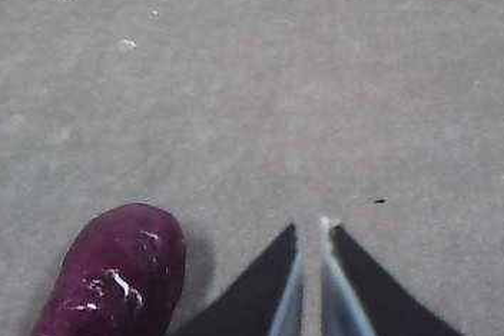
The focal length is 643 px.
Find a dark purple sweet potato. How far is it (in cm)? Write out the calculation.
Position in the image: (111, 279)
Edges: (60, 269), (170, 318)
Apparent span = sqrt((170 - 60)^2 + (318 - 269)^2) = 120 px
Real span: about 4.3 cm
Depth = focal length * real span / apparent span = 643 * 4.3 / 120 = 23.0 cm
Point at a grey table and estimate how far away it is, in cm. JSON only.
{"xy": [451, 46], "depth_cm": 45.0}
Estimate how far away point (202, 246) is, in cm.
29.3
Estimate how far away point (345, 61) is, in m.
0.434
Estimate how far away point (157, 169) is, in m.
0.338
